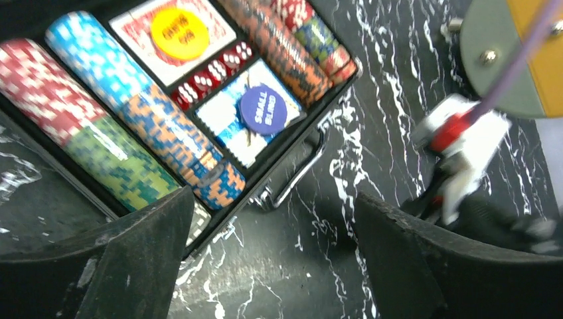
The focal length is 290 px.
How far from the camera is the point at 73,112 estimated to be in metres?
0.193

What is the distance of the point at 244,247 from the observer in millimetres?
277

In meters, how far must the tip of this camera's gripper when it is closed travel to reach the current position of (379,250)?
0.058

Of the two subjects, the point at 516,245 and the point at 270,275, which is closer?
the point at 516,245

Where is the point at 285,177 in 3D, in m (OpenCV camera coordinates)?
(0.009, 0.017, 0.308)

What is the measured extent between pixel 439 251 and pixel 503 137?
586mm

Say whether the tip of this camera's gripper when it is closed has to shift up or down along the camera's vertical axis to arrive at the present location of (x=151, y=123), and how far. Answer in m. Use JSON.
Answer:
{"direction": "up", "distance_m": 0.047}

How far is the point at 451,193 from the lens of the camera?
0.665 ft

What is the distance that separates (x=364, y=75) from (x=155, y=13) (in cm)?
26.5

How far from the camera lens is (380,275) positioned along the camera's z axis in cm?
11.5

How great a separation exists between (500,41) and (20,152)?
58.0cm

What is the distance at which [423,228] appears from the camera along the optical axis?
0.093 metres

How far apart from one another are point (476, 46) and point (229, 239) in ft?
1.537

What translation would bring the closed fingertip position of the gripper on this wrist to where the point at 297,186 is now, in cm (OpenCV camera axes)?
(2.5, 0.9, 16.4)

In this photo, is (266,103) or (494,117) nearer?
(494,117)

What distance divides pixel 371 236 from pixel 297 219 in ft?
0.609

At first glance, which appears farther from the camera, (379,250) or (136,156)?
(136,156)

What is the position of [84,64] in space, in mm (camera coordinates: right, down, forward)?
(-138, -71, 204)

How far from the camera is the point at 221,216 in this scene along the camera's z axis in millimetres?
236

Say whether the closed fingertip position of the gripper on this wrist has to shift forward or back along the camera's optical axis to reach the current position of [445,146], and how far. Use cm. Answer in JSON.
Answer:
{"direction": "forward", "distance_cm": 3.5}

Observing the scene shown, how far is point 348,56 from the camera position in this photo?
12.46 inches

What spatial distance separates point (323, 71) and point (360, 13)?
0.159 m

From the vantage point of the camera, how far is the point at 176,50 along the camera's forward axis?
0.243 metres

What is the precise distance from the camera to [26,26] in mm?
195

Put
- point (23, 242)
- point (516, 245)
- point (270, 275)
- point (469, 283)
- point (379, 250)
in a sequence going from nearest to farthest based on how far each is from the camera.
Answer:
point (469, 283) < point (379, 250) < point (516, 245) < point (23, 242) < point (270, 275)

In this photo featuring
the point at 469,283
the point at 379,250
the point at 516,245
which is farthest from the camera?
the point at 516,245

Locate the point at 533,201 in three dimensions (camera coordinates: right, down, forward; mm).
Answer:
(480, 73, 528)
